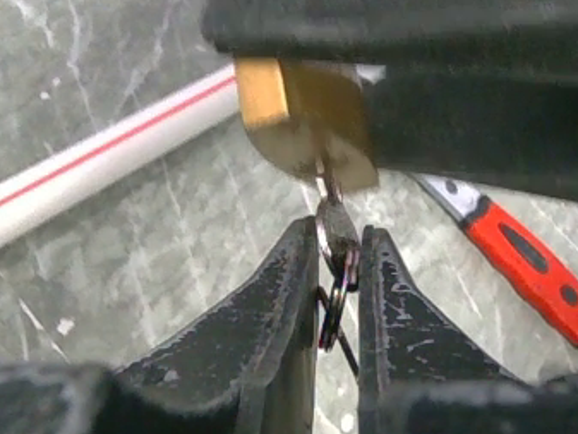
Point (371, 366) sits 8.1 cm from the camera.
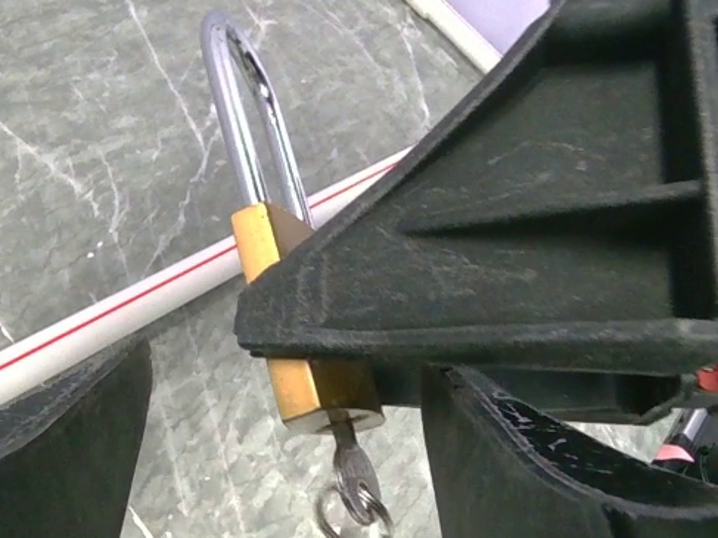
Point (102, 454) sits 11.1 cm from the camera.
